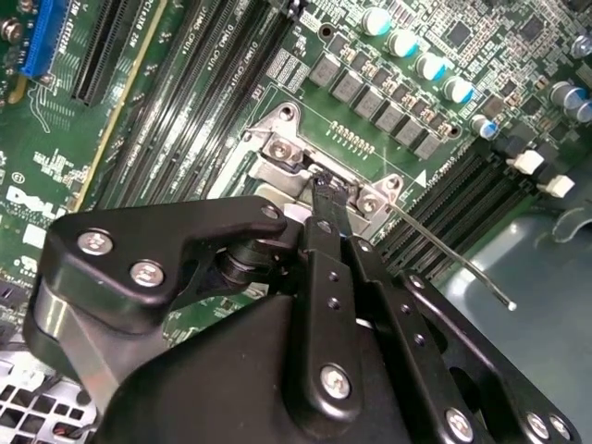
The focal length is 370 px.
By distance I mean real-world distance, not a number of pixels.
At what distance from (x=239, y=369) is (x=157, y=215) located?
0.140 ft

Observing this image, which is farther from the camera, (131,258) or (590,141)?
(590,141)

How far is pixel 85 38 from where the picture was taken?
13.0 cm

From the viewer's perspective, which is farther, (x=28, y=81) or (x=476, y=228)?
(x=476, y=228)

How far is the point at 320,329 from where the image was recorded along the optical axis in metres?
0.074

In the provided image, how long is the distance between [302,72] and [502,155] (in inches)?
3.31

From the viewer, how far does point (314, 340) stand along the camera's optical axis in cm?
7.1

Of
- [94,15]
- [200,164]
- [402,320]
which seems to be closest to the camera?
[402,320]

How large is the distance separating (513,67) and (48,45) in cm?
17.0

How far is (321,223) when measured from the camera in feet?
0.429

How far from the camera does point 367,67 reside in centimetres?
13.6

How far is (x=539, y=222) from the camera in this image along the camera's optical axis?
168 mm

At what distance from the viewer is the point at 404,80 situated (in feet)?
0.458

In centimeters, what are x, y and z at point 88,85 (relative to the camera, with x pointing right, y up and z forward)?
(-7.4, 4.8, 12.9)

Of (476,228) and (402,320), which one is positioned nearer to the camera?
(402,320)

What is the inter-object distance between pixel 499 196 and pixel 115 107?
0.167 m

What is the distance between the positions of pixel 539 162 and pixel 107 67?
0.164 metres

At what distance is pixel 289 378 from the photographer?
66 mm

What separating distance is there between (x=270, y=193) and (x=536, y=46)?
115 mm

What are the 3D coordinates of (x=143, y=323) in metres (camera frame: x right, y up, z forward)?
(-0.028, -0.020, 0.068)

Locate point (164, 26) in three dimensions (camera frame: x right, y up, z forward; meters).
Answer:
(-0.046, 0.068, 0.128)

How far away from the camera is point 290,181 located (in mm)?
153

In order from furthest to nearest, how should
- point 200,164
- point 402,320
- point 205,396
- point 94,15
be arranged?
point 200,164 → point 94,15 → point 402,320 → point 205,396
